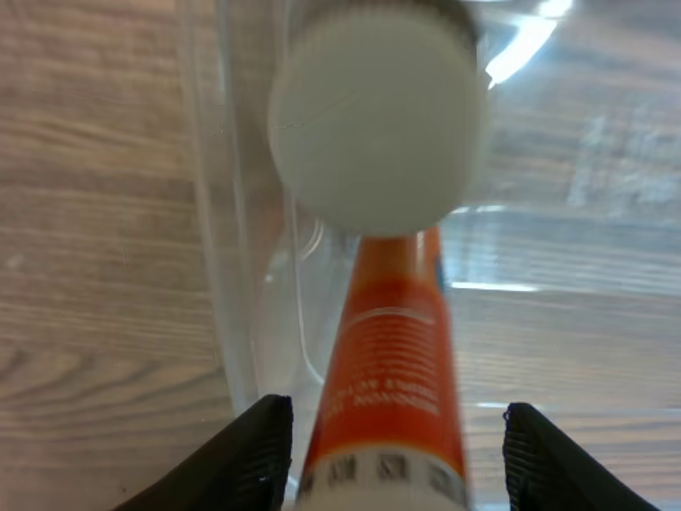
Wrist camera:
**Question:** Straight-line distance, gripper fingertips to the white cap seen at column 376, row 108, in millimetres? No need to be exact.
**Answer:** approx 65 mm

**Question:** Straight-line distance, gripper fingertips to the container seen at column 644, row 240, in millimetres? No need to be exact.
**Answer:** approx 143 mm

